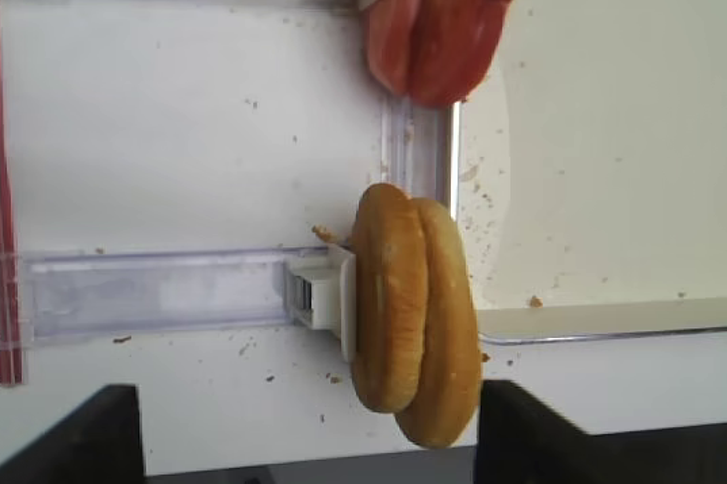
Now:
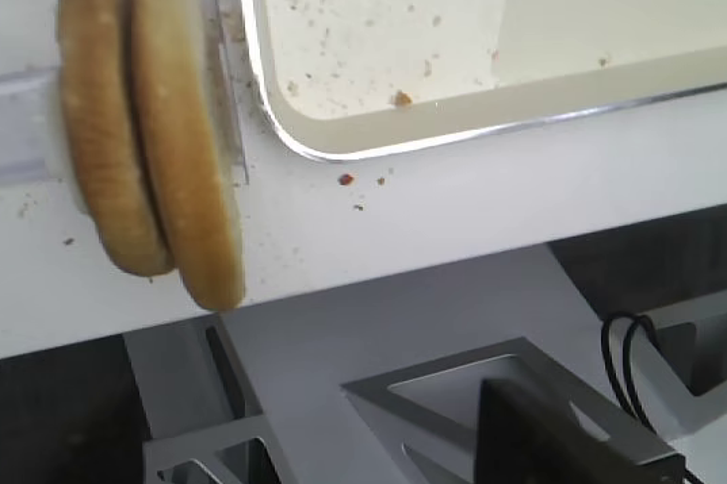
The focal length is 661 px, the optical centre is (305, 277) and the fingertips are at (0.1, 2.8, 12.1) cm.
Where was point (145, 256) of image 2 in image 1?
[408, 396]
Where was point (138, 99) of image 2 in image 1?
[433, 287]
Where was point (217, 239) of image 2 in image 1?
[472, 391]
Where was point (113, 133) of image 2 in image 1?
[419, 307]
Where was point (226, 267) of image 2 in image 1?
[468, 412]
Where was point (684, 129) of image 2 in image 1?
out of view
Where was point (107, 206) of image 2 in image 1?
[402, 356]
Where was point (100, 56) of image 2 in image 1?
[418, 257]
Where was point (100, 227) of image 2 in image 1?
[388, 371]
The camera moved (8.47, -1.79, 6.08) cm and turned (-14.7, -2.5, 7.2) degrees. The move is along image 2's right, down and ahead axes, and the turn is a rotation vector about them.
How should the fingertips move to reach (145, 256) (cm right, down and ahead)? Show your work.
In image 1: (408, 396)
Lens distortion: small
Without the rotation = (408, 396) rotated by (14.7, 2.5, -7.2) degrees = (440, 210)
Shift in x = 440 - 145 = 295 px
Pixels from centre = 440 - 305 = 135 px
Depth = (focal length * move right - pixels from centre * move ahead) / shift = (661 * 8.47 - 135 * 6.08) / 295 = (5598.67 - 820.8) / 295 = 4777.87 / 295 = 16.2 cm
Right of the camera = (x - centre x) * depth / focal length = (145 - 305) * 16.2 / 661 = -3.9 cm
Down from the camera = (y - centre y) * depth / focal length = (256 - 277) * 16.2 / 661 = -0.5 cm
From the fingertips = (right, down, depth) - fingertips = (-3.9, -0.5, 16.2) - (0.1, 2.8, 12.1) = (-4.0, -3.3, 4.1) cm
Would the fingertips close on that exact spot? no
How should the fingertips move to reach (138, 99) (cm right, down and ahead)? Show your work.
In image 1: (433, 287)
Lens distortion: small
Without the rotation = (433, 287) rotated by (14.7, 2.5, -7.2) degrees = (457, 95)
Shift in x = 457 - 138 = 319 px
Pixels from centre = 457 - 305 = 152 px
Depth = (focal length * move right - pixels from centre * move ahead) / shift = (661 * 8.47 - 152 * 6.08) / 319 = (5598.67 - 924.16) / 319 = 4674.51 / 319 = 14.7 cm
Right of the camera = (x - centre x) * depth / focal length = (138 - 305) * 14.7 / 661 = -3.7 cm
Down from the camera = (y - centre y) * depth / focal length = (99 - 277) * 14.7 / 661 = -4.0 cm
From the fingertips = (right, down, depth) - fingertips = (-3.7, -4.0, 14.7) - (0.1, 2.8, 12.1) = (-3.8, -6.8, 2.6) cm
Would the fingertips close on that exact spot? no
